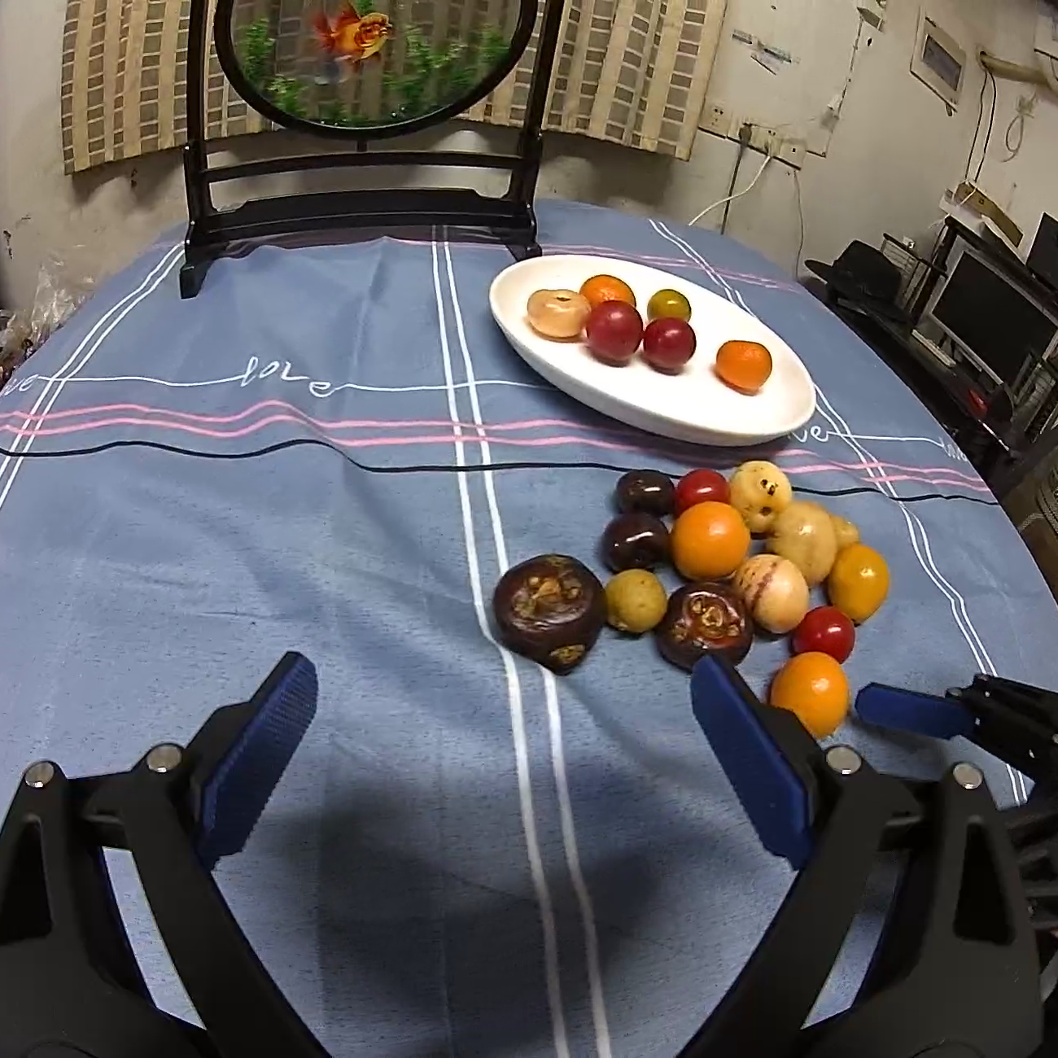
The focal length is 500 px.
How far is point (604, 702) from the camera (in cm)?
18.1
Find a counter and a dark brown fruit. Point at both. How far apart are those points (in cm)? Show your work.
Counter: at (176, 521), depth: about 20.0 cm
Dark brown fruit: at (550, 611), depth: about 18.2 cm
Offset in the image plane: about 17.4 cm
Depth offset = 20.0 - 18.2 = 1.8 cm
Total distance = sqrt(offset in the image plane^2 + depth offset^2) = sqrt(17.4^2 + 1.8^2) = 17.5 cm
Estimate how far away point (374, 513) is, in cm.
21.8
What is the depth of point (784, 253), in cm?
110.7
